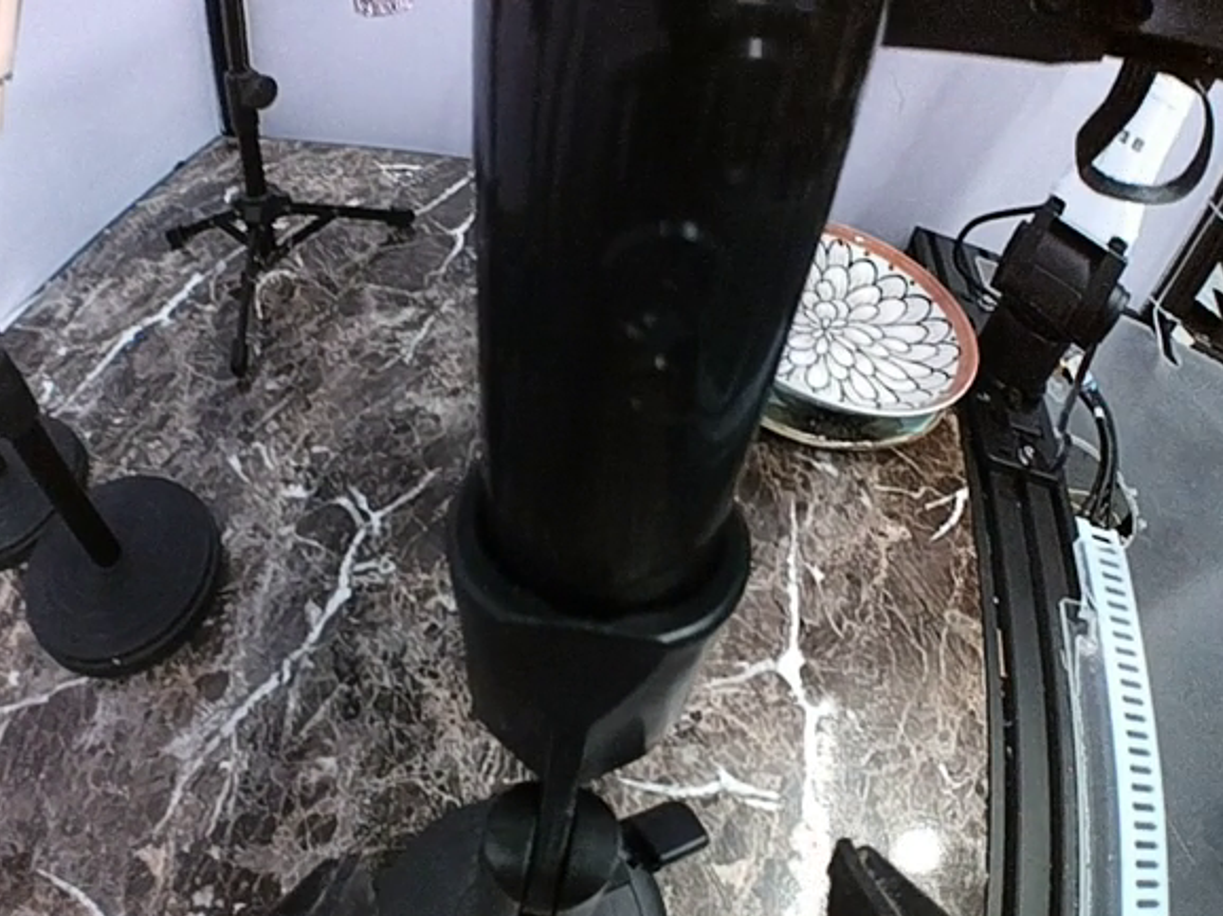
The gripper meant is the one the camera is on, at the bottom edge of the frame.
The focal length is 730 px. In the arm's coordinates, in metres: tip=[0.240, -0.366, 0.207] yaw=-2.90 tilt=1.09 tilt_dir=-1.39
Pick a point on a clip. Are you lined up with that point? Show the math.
Clip: pixel (597, 614)
Spot straight below the gripper: (592, 905)
Gap right in the image ≈ -0.003 m
Gap up in the image ≈ 0.030 m
Image right, in the arm's axes = (cos(yaw), sin(yaw)) = (cos(-2.90), sin(-2.90)) = (-0.971, -0.239)
Image up, in the arm's axes = (-sin(yaw), cos(yaw)) = (0.239, -0.971)
Move = gap right × image right + gap up × image up = -0.003 × (-0.971, -0.239) + 0.030 × (0.239, -0.971) = (0.010, -0.028) m
New position = tip + move = (0.240, -0.366) + (0.010, -0.028) = (0.250, -0.394) m
Distance to move = √(0.010² + (-0.028)²) = 0.030 m
Lined up (within 0.02 m)? 0.030 ≥ 0.02, so no
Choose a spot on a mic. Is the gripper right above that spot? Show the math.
Mic: pixel (656, 276)
Spot straight below the gripper: (592, 905)
Gap right in the image ≈ -0.002 m
Gap up in the image ≈ 0.037 m
Image right, in the arm's axes = (cos(yaw), sin(yaw)) = (cos(-2.90), sin(-2.90)) = (-0.971, -0.239)
Image up, in the arm's axes = (-sin(yaw), cos(yaw)) = (0.239, -0.971)
Move = gap right × image right + gap up × image up = -0.002 × (-0.971, -0.239) + 0.037 × (0.239, -0.971) = (0.011, -0.035) m
New position = tip + move = (0.240, -0.366) + (0.011, -0.035) = (0.251, -0.401) m
Distance to move = √(0.011² + (-0.035)²) = 0.037 m
Lined up (within 0.02 m)? 0.037 ≥ 0.02, so no
